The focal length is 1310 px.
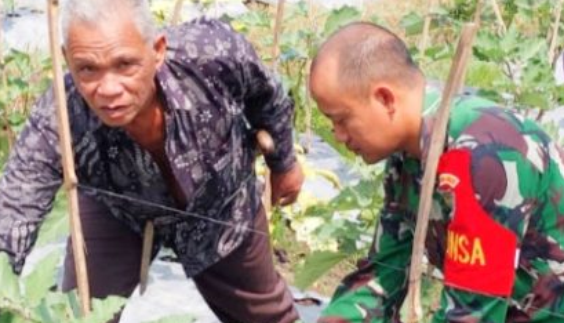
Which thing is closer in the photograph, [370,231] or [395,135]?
[395,135]

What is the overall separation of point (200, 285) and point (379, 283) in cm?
61

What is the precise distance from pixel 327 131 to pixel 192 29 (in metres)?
0.31

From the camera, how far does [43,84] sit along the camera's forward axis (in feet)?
10.0

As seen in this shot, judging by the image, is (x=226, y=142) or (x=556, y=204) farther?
(x=226, y=142)

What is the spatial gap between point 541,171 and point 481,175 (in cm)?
9

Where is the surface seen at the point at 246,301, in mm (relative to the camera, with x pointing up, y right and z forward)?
(-237, -61, 2217)

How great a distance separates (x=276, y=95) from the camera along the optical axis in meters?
2.09

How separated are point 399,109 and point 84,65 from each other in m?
0.45

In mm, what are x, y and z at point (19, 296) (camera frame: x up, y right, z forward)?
(-142, -276, 1389)

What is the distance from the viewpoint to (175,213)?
2.06 meters

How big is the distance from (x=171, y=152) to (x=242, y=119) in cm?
19

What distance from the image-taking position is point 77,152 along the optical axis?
1.95m

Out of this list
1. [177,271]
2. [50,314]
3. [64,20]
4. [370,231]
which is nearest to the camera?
[50,314]

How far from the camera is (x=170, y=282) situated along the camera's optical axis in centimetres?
307

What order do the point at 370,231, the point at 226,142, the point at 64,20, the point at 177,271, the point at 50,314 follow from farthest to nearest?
the point at 177,271 > the point at 370,231 > the point at 226,142 > the point at 64,20 > the point at 50,314

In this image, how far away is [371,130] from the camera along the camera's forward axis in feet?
4.83

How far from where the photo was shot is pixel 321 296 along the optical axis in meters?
3.08

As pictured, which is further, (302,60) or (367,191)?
(302,60)

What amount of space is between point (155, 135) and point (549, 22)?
258 centimetres

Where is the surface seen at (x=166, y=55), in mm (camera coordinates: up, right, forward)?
(154, -169, 1929)

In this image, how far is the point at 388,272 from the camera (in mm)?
1696

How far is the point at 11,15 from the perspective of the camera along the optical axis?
18.6ft
